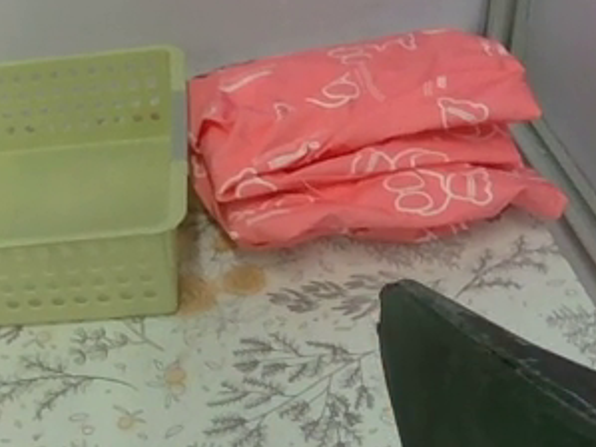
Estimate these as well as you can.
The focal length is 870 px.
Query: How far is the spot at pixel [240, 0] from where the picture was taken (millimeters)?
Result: About 723 millimeters.
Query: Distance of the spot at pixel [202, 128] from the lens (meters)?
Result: Approximately 0.585 meters.
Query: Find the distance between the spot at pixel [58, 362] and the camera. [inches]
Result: Looks like 20.8 inches.
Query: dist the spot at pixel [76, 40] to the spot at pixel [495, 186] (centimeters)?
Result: That's roughly 36.3 centimeters.
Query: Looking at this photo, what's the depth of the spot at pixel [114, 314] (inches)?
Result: I'd say 21.6 inches.
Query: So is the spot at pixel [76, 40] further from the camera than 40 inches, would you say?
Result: Nope.
